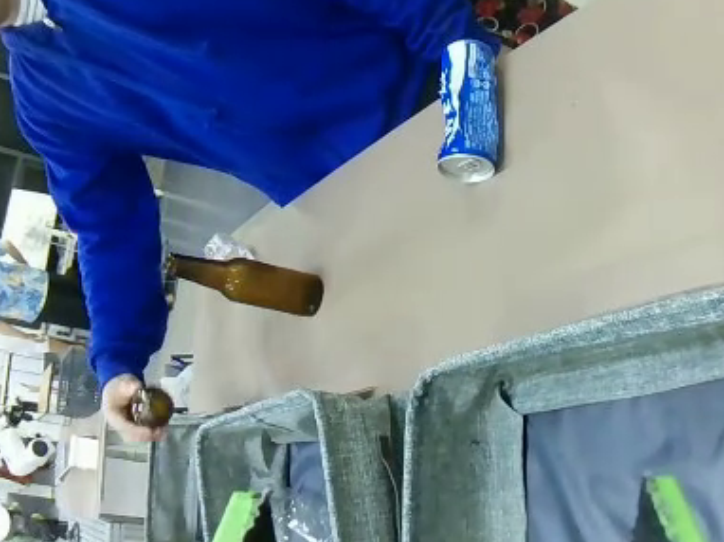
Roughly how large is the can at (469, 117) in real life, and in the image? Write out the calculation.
Real span: about 13.3 cm
Edges: (469, 40), (469, 182)
Span in the image = 182 - 40 = 142 px
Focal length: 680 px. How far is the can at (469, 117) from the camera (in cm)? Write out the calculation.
Distance from the camera = focal length * real span / span in the image = 680 * 13.3 / 142 = 63.7 cm
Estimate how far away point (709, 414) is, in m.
0.388
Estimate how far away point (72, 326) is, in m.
4.170
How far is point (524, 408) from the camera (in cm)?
50.6
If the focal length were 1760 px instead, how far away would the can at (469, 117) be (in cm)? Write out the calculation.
Distance from the camera = focal length * real span / span in the image = 1760 * 13.3 / 142 = 164.8 cm
